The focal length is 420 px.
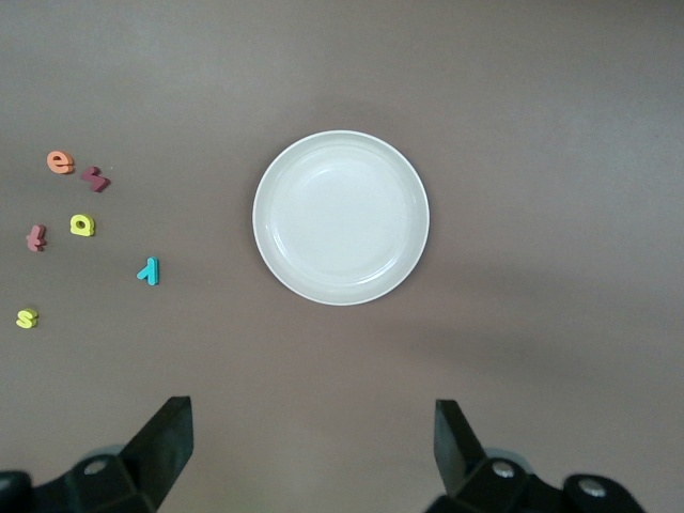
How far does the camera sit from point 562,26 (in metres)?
0.43

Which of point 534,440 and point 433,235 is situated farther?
point 534,440

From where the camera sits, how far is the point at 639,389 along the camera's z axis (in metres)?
0.52

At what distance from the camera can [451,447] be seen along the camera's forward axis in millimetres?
125

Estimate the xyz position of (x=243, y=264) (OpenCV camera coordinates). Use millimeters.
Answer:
(-125, 8, 508)

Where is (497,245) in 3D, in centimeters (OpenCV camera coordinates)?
(18.0, -1.5, 48.7)

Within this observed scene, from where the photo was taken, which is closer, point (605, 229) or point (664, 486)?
point (605, 229)

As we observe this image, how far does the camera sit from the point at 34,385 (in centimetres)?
56.2

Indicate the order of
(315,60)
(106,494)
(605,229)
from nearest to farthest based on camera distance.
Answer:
1. (106,494)
2. (315,60)
3. (605,229)

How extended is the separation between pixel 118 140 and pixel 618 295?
2.036 ft

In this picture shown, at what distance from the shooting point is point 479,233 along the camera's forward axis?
0.48m

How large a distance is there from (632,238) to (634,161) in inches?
3.48

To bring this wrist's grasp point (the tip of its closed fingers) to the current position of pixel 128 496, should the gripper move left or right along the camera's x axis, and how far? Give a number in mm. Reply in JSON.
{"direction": "left", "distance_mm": 38}

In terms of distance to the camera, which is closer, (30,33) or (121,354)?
(30,33)

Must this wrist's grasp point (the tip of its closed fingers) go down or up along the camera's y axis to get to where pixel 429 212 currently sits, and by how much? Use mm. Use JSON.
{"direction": "up", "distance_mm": 110}

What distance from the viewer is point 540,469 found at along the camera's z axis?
0.55 m

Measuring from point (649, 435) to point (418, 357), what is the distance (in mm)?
320

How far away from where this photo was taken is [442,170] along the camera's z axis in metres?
0.47

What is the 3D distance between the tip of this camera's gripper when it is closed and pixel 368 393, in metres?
0.40

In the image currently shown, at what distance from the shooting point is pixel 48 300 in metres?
0.53

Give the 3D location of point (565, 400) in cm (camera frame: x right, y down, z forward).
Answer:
(28.4, 18.3, 52.7)

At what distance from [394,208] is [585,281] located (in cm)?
24.6

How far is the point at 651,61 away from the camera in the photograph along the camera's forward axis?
17.07 inches

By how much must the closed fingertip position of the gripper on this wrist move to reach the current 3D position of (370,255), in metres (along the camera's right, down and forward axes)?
(0.041, -0.062, 0.329)

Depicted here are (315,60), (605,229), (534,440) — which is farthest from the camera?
(534,440)

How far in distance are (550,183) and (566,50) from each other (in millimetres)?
139

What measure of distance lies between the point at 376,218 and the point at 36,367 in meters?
0.50
